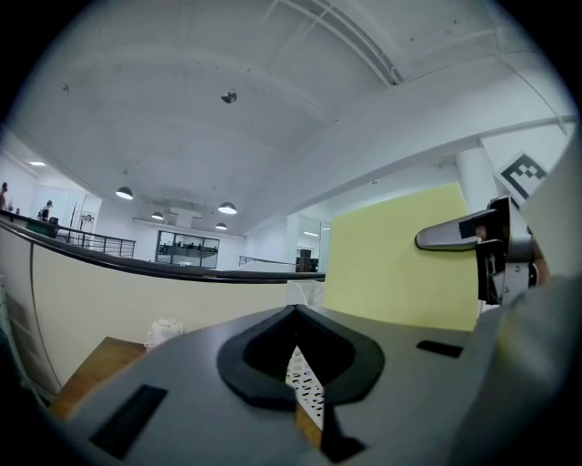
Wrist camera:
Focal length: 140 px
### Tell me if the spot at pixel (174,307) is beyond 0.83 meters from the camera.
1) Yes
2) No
2) No

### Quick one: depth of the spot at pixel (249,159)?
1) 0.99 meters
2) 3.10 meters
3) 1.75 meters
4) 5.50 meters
2) 3.10 meters

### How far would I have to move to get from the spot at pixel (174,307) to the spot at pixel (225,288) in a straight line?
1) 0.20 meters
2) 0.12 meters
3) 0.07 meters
1) 0.20 meters

